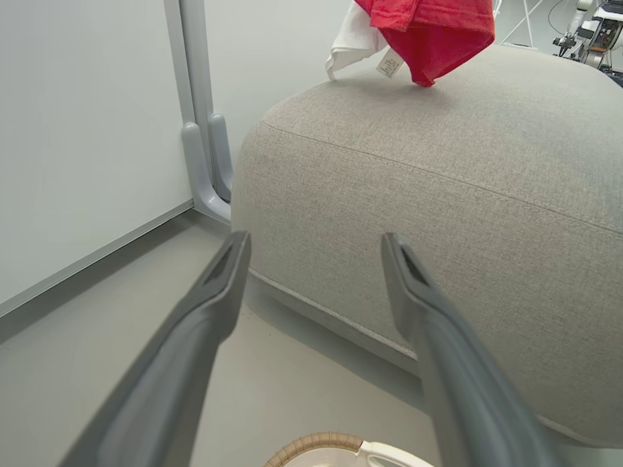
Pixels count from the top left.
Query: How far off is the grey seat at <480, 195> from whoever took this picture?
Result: Around 30.0 cm.
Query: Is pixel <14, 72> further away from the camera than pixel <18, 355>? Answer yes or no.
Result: No.
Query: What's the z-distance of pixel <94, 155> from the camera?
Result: Around 50.4 cm.
